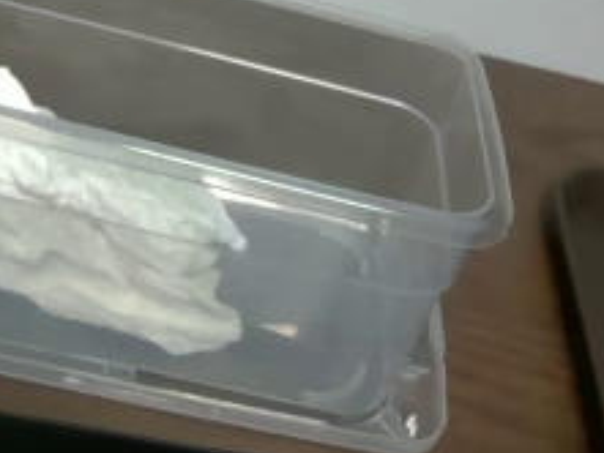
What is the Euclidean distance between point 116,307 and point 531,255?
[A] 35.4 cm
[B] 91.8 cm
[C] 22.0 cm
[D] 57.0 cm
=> C
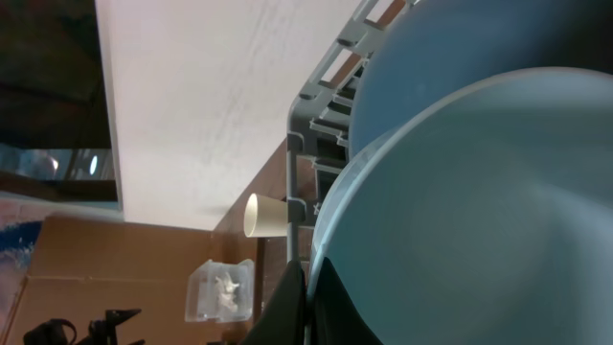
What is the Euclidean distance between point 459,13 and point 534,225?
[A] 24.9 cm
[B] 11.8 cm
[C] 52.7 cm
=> B
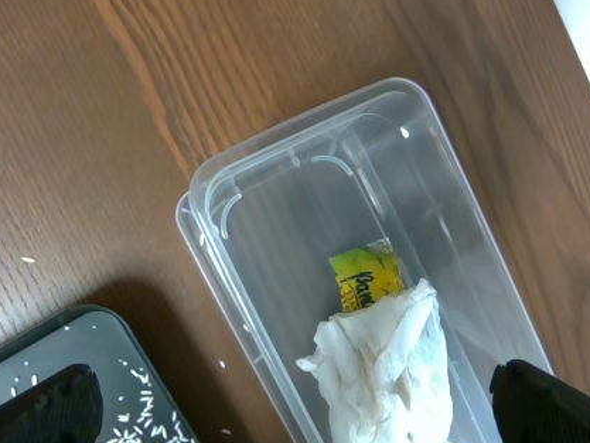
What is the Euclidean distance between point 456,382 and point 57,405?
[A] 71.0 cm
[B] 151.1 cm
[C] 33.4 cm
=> C
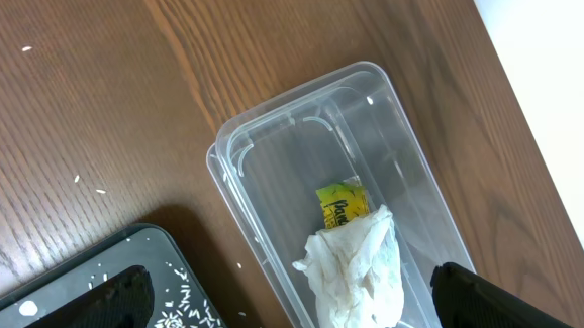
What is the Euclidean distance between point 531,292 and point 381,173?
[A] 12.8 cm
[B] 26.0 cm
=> B
